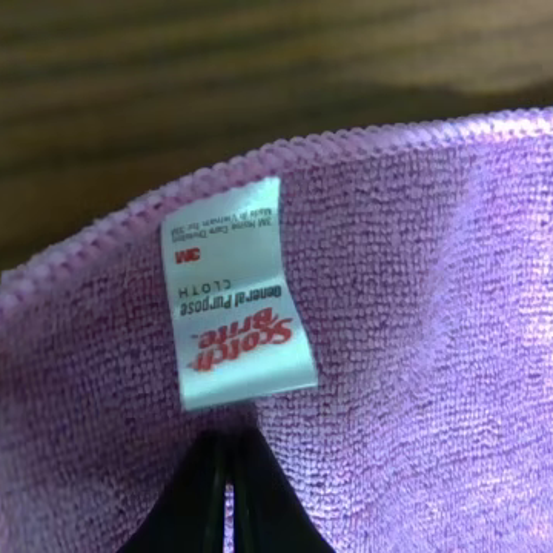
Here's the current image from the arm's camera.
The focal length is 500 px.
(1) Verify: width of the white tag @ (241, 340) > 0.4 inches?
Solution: yes
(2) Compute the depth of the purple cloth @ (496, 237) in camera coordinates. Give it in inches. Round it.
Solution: Around 4 inches.
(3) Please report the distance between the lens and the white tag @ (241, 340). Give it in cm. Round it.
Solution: The depth is 9 centimetres.
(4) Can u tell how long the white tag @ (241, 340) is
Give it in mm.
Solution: Somewhere around 39 millimetres.
